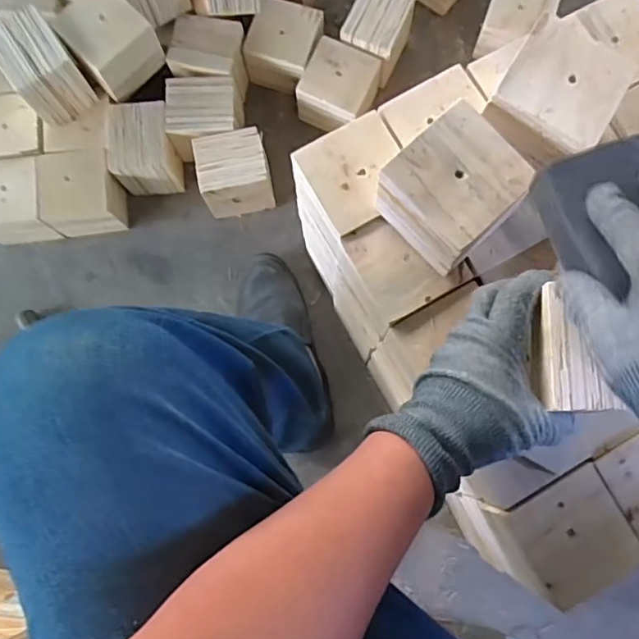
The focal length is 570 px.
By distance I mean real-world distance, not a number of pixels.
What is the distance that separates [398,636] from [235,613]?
140 mm

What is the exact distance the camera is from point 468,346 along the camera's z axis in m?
0.40

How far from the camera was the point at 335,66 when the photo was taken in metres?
0.81

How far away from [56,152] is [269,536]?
699 mm

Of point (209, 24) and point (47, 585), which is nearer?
point (47, 585)

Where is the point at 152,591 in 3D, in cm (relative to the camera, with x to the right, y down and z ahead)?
(-8.3, 13.6, 28.0)

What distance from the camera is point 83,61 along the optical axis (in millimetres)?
775

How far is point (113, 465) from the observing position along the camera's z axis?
0.29m

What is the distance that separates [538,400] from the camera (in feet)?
1.29

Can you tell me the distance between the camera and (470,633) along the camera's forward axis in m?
0.71

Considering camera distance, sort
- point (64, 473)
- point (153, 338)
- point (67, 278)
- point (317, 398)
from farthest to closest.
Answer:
point (67, 278), point (317, 398), point (153, 338), point (64, 473)

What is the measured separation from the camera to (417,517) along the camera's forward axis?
33.9 cm

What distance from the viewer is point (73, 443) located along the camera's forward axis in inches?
11.24

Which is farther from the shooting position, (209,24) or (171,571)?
(209,24)

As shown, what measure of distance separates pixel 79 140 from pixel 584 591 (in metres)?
0.81

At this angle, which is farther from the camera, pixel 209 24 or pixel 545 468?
pixel 209 24

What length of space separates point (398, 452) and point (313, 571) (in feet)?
0.31

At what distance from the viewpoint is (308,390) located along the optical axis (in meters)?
0.63

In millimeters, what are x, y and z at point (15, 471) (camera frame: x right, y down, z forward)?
(-151, 76, 284)

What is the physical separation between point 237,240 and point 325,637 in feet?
2.13

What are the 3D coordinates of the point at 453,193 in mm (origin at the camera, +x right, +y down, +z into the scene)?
(104, -97, 441)

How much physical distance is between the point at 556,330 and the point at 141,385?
275mm

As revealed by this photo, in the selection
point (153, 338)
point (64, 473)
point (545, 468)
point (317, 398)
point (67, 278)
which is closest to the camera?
point (64, 473)
